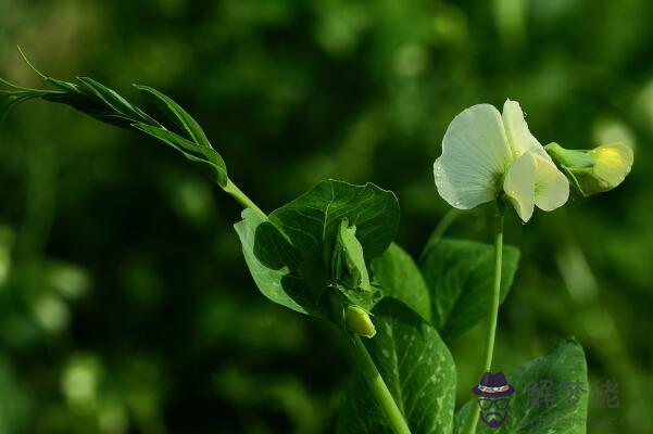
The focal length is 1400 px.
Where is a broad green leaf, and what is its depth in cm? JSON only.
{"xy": [319, 234], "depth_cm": 34.1}
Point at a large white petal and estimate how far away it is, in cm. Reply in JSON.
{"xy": [473, 157], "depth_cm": 33.8}
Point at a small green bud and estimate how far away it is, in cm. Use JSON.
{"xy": [593, 166], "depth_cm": 34.5}
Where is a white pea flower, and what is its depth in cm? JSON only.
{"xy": [498, 163], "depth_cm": 34.2}
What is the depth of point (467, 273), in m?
0.398
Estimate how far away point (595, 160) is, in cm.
34.6
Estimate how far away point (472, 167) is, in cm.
33.9
